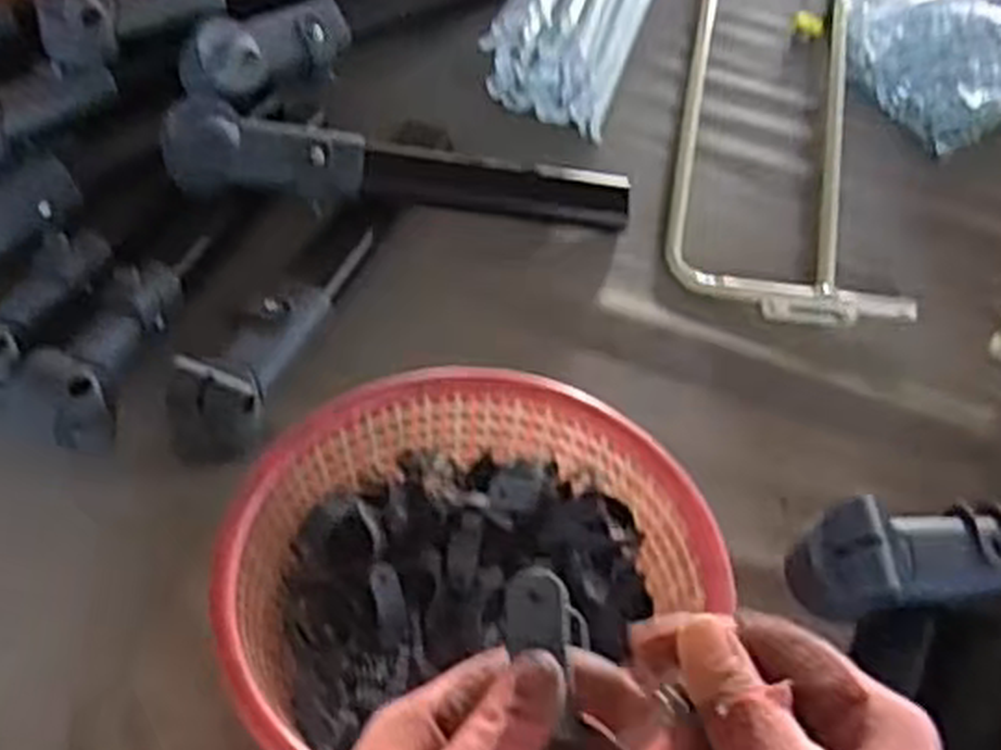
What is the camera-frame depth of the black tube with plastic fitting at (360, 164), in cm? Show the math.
Opposite edges: (159, 140), (628, 185)
Physical size across the view ≈ 39.8 cm
Size in pixels = √((628 - 159)² + (185 - 140)²) = 471 px
Focal length ≈ 1050 px
Distance from the camera = focal length × physical size / size in pixels = 1050 × 39.8 / 471 = 88.7 cm
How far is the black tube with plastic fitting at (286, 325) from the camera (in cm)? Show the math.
Opposite edges: (348, 203), (188, 460)
Physical size across the view ≈ 23.4 cm
Size in pixels = √((348 - 188)² + (460 - 203)²) = 303 px
Distance from the camera = focal length × physical size / size in pixels = 1050 × 23.4 / 303 = 81.1 cm
